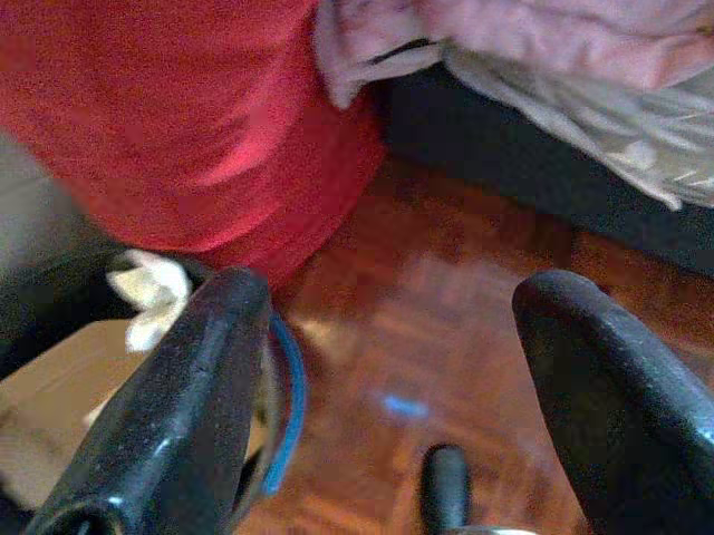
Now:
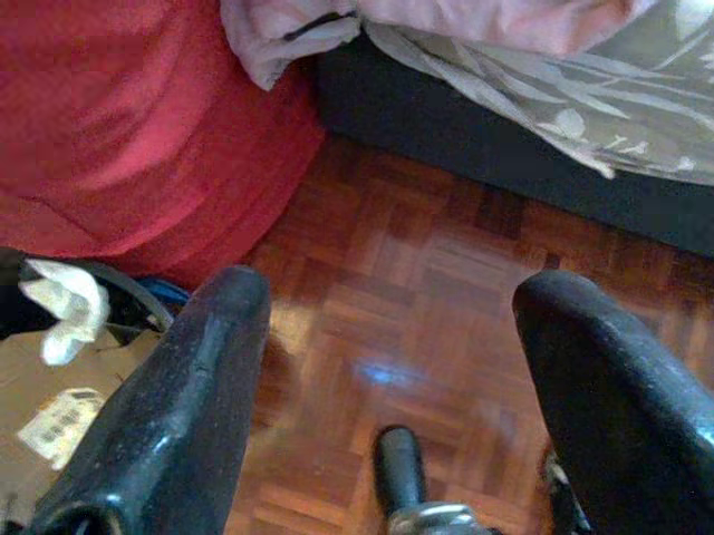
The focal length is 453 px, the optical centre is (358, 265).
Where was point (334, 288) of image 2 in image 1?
[383, 303]
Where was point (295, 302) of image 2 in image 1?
[344, 314]
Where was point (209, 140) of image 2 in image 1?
[291, 153]
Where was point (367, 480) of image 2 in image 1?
[406, 499]
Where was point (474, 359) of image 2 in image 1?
[520, 384]
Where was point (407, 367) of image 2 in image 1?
[452, 387]
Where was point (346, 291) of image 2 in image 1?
[395, 307]
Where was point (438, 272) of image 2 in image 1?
[488, 295]
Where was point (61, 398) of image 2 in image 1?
hidden
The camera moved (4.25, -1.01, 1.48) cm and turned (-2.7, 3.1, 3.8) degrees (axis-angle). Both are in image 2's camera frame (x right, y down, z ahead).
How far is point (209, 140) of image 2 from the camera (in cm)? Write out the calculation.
In image 1: (291, 153)
Lens distortion: small
Corrected for the turn = (291, 153) rotated by (2.7, -3.1, -3.8) degrees = (257, 134)
Disparity in x = 257 − 209 = 48 px
Pixels from centre = 257 − 358 = -101 px
Depth = (focal length × move right − pixels from centre × move ahead) ÷ disparity = (453 × 4.25 − (-101) × 1.48) ÷ 48 = (1925.25 − (-149.48)) ÷ 48 = 2074.73 ÷ 48 = 43.2 cm
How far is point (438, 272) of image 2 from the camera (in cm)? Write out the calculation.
In image 1: (488, 295)
Lens distortion: small
Corrected for the turn = (488, 295) rotated by (2.7, -3.1, -3.8) degrees = (463, 266)
Disparity in x = 463 − 438 = 25 px
Pixels from centre = 463 − 358 = 105 px
Depth = (focal length × move right − pixels from centre × move ahead) ÷ disparity = (453 × 4.25 − 105 × 1.48) ÷ 25 = (1925.25 − 155.4) ÷ 25 = 1769.85 ÷ 25 = 70.8 cm
